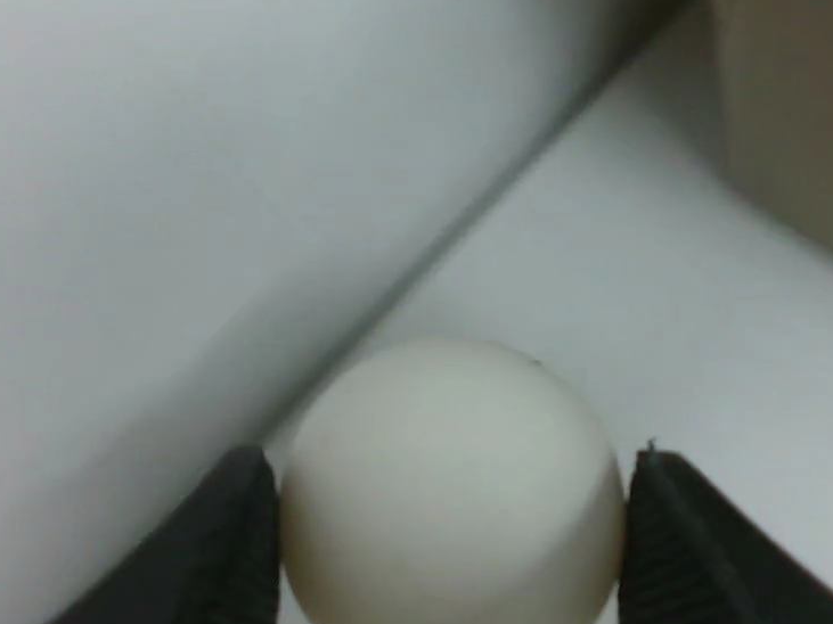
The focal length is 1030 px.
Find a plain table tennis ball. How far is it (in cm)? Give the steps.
Location: (454, 487)
Opposite edges: (282, 503), (623, 503)
Size in pixels = 623 - 282 = 341 px
True size ≈ 3.6 cm
Distance = focal length * true size / size in pixels = 1030 * 3.6 / 341 = 10.9 cm
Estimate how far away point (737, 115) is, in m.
0.168
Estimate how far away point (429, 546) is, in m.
0.101
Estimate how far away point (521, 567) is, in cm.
10.2
